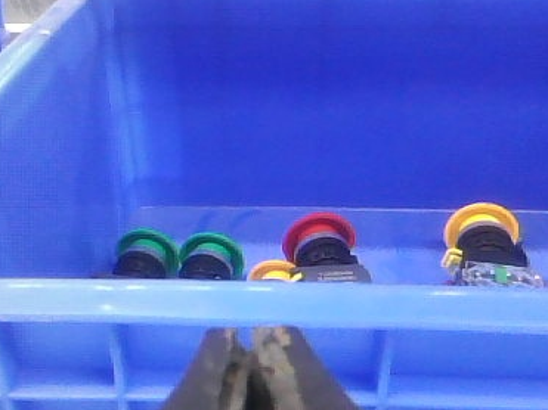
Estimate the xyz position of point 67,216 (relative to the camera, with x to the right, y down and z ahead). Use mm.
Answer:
(-102, 5, 357)

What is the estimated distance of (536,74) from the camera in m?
0.451

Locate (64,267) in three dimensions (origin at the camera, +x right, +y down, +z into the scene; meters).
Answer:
(-0.102, 0.031, 0.351)

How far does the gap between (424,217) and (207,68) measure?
0.174m

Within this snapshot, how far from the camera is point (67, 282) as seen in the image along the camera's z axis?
0.576ft

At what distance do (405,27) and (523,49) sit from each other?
72mm

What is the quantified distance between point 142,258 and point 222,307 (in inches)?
9.06

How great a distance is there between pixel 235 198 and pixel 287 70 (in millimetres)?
97

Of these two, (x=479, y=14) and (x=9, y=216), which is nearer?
(x=9, y=216)

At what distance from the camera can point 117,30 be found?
0.429 m

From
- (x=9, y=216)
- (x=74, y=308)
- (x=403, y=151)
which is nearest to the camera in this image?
(x=74, y=308)

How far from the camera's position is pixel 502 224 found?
1.364 feet

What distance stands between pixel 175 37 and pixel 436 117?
0.557 ft

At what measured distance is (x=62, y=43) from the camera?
1.145 feet

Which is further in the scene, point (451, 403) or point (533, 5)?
point (533, 5)

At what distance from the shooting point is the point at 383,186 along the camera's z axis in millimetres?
488

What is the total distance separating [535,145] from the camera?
47.4 centimetres

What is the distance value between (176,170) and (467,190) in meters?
0.194

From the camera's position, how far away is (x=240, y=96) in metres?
0.456

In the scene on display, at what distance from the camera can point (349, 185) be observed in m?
0.488

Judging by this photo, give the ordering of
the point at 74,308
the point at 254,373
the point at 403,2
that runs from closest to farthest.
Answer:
the point at 254,373
the point at 74,308
the point at 403,2

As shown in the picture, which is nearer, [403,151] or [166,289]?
[166,289]

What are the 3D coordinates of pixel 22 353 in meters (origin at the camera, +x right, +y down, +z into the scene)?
(-0.063, 0.037, 0.180)
